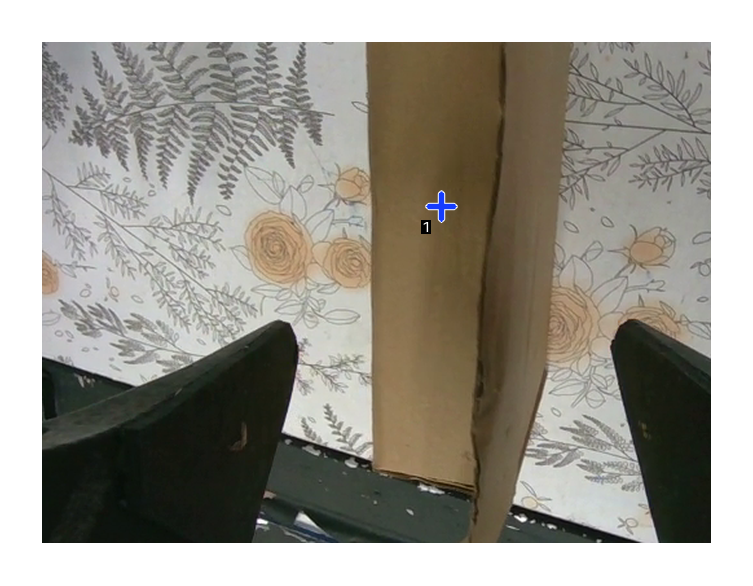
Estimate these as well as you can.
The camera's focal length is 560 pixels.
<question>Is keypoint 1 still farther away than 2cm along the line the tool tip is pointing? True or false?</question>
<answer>True.</answer>
